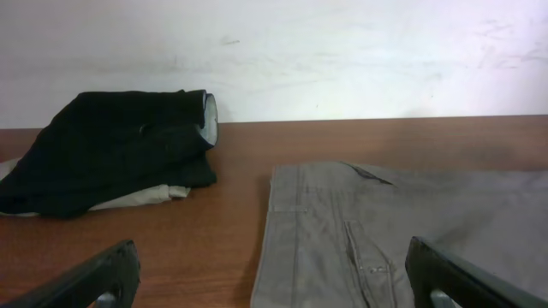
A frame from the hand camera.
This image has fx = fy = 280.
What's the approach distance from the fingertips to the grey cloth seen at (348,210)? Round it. 9 in.
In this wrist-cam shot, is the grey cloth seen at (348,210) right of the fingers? Yep.
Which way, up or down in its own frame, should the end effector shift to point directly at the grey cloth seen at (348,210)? Down.
